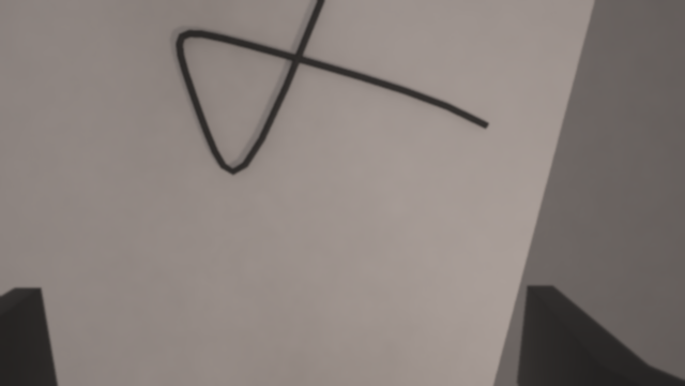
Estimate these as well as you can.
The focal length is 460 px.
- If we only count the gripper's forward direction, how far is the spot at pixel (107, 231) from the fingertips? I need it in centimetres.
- About 20.6 centimetres.
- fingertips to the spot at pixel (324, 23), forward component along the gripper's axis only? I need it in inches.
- Looks like 8.8 inches.
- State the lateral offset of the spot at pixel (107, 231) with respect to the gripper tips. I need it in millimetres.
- Best guess: 141 millimetres left.
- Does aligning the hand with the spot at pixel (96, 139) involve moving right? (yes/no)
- No.
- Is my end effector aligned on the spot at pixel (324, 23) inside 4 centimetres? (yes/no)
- No.
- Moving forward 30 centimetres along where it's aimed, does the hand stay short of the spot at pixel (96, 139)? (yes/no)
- No.
